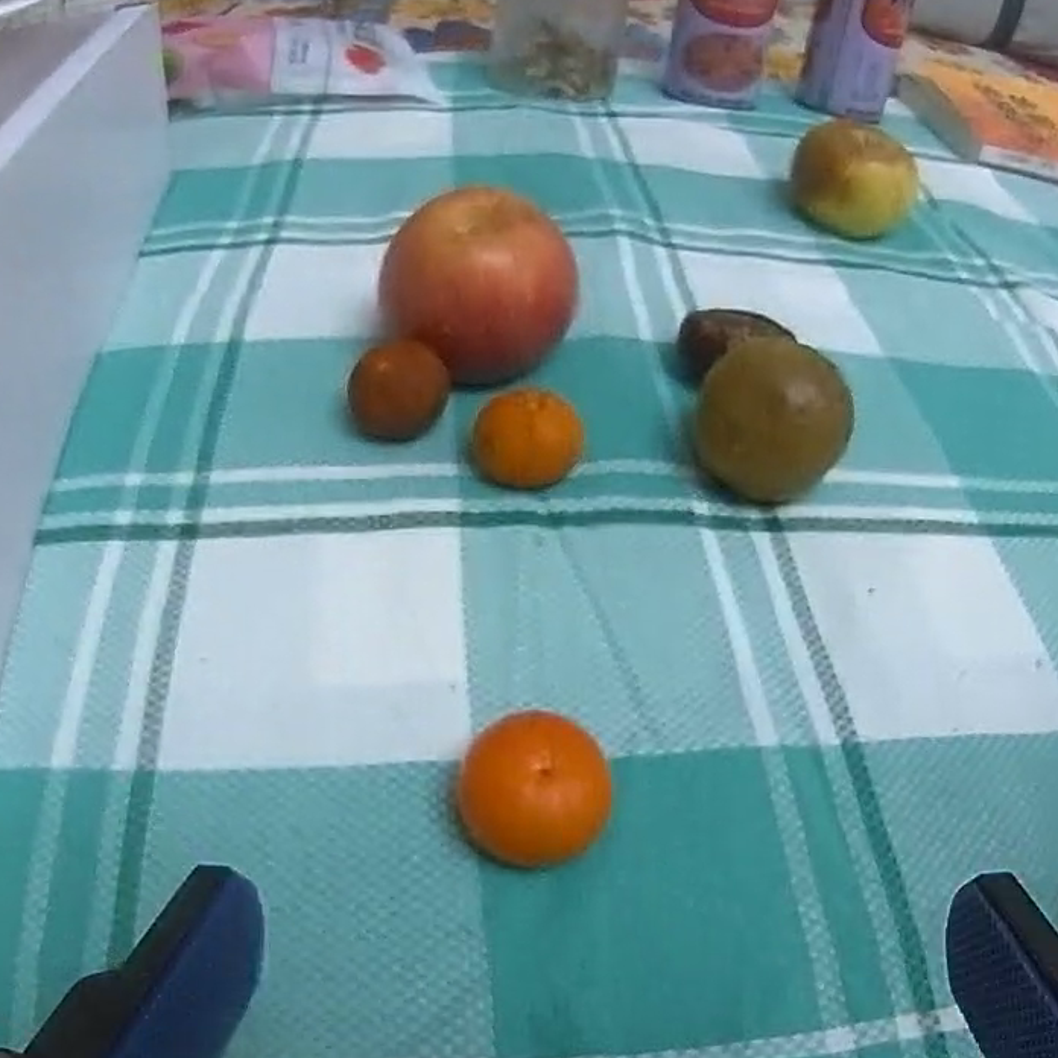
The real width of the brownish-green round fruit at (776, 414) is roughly 4.6 centimetres.
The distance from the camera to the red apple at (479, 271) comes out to 27.5 centimetres.
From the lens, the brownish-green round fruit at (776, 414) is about 25.9 centimetres away.
